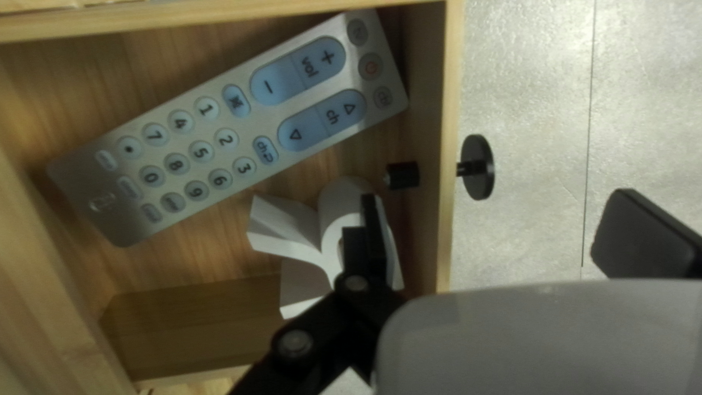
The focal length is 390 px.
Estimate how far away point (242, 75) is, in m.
0.163
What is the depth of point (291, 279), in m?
0.218
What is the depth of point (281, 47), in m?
0.161
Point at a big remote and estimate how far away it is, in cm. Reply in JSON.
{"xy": [318, 88], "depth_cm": 17.0}
